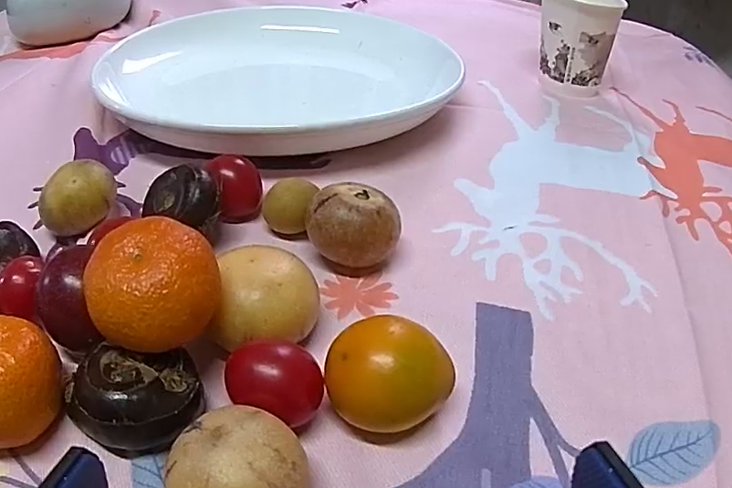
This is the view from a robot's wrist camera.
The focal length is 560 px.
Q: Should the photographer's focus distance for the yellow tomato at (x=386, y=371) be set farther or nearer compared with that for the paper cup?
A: nearer
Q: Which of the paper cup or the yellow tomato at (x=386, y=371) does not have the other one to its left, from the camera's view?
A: the yellow tomato
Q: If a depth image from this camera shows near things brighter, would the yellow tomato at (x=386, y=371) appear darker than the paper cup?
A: no
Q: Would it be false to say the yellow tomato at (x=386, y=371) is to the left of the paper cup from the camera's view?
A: no
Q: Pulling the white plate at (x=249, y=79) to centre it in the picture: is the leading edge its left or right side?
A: right
